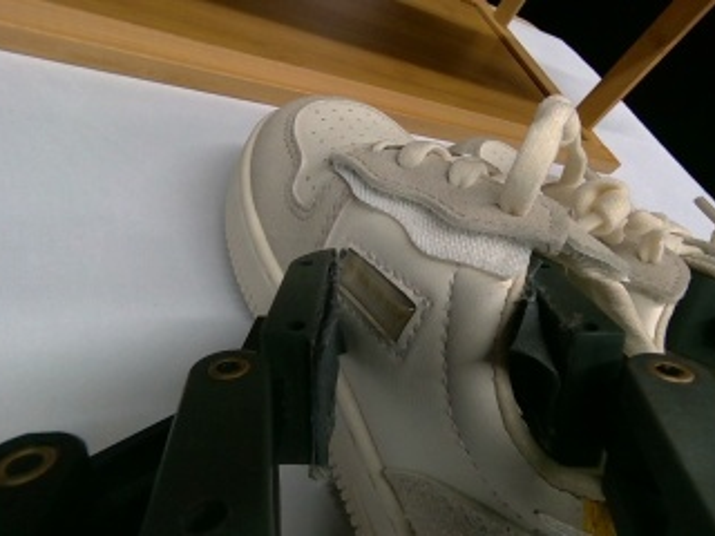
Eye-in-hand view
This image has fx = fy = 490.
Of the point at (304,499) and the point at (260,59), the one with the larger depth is the point at (260,59).
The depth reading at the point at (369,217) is 10.2 centimeters.
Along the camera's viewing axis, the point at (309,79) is 21.8 centimeters out.
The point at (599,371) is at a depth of 7.3 centimeters.
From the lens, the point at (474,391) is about 8.3 centimeters away.
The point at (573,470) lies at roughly 7.8 centimeters from the camera.
